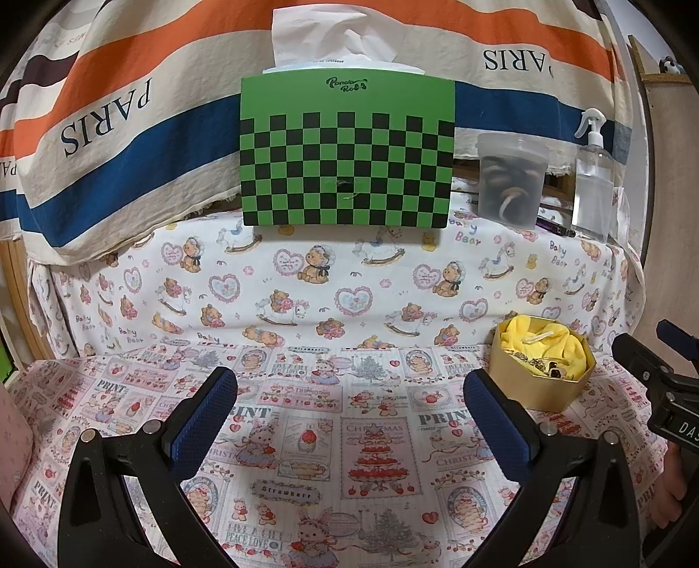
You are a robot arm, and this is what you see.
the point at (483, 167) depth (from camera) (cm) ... 25.7
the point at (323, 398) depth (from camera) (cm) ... 22.0
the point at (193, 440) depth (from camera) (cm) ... 6.4
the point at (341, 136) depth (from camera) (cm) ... 17.8
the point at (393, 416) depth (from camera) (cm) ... 20.2
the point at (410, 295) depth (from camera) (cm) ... 25.9
